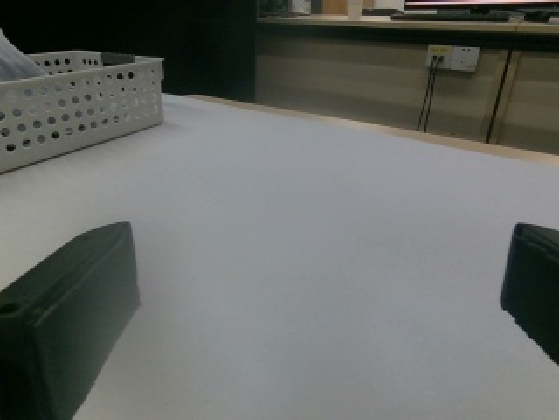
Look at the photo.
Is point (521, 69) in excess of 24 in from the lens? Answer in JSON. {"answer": true}
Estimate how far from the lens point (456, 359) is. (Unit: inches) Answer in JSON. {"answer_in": 7.0}
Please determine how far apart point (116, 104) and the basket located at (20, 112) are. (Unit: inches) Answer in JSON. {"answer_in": 4.1}
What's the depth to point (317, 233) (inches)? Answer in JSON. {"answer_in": 10.8}
